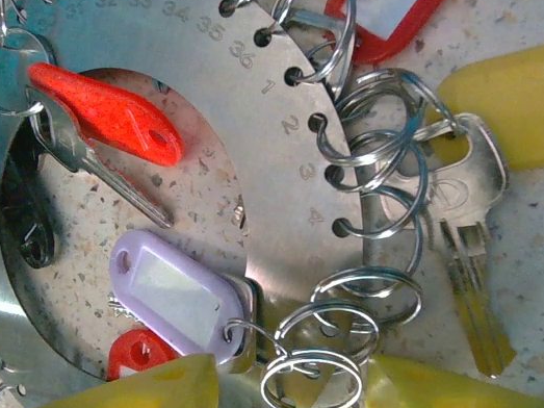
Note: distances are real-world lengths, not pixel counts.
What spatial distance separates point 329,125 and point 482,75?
31 mm

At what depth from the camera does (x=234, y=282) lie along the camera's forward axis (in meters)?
0.10

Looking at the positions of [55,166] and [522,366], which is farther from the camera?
[55,166]

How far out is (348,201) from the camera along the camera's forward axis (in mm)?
90

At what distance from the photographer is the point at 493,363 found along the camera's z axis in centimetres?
7.9

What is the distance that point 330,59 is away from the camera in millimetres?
90

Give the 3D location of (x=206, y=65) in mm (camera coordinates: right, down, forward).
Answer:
(-16, -33, 99)

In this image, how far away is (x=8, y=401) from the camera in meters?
0.14

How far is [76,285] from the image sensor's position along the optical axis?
0.13 metres

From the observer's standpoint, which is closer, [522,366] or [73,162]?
[522,366]

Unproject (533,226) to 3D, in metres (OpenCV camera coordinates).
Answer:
(0.051, 0.004, 0.077)

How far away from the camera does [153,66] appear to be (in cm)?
10.4

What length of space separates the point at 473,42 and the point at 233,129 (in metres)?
0.05

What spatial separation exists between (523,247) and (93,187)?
0.11 metres

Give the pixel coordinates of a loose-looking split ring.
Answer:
[316,380]

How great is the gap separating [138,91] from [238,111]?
3.4cm

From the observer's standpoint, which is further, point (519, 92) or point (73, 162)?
point (73, 162)

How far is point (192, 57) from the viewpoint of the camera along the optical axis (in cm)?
10.0

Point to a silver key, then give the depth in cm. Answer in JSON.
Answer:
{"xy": [466, 238], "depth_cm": 8.1}

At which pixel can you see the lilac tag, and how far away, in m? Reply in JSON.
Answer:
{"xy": [176, 296], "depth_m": 0.103}
